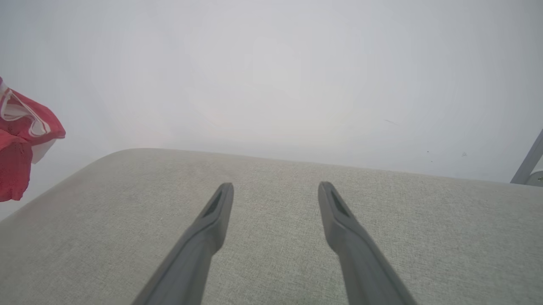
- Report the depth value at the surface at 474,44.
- About 33.0 cm
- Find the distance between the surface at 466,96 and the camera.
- About 36.8 cm
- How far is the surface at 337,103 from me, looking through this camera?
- About 45.2 cm
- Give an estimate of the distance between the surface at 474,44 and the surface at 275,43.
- About 34.3 cm
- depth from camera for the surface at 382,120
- About 43.8 cm
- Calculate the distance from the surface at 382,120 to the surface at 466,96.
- About 14.3 cm
